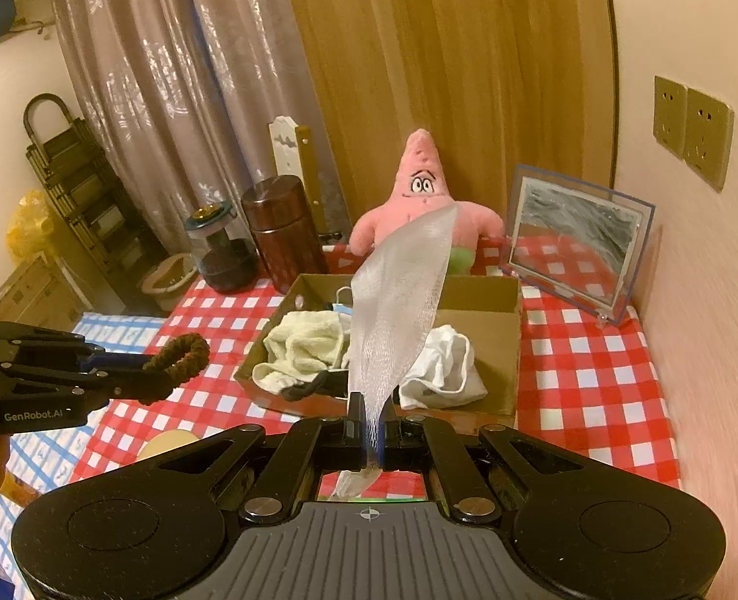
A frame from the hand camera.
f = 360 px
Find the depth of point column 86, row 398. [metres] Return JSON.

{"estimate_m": 0.139}

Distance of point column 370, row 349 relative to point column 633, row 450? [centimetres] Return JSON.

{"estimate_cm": 36.7}

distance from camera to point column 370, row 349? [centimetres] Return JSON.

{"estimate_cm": 13.1}

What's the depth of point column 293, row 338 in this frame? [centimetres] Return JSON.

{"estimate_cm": 43.1}

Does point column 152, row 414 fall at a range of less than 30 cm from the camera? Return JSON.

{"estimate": false}

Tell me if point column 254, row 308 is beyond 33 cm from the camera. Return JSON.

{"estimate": true}

